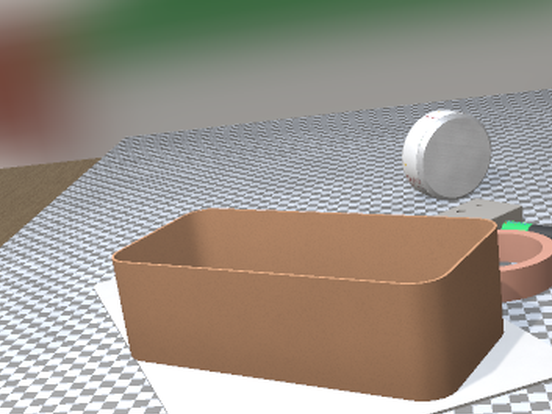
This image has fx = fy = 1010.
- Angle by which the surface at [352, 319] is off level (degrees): 90°
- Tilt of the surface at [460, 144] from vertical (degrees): 0°
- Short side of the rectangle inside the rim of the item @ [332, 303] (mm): 118 mm
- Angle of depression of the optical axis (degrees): 16°
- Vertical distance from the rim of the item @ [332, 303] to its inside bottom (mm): 74 mm
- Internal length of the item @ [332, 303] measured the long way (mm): 246 mm
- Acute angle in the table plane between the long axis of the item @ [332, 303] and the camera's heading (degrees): 57°
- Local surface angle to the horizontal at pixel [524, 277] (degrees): 89°
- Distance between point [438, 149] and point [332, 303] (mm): 390 mm
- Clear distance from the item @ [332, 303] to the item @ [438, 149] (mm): 242 mm
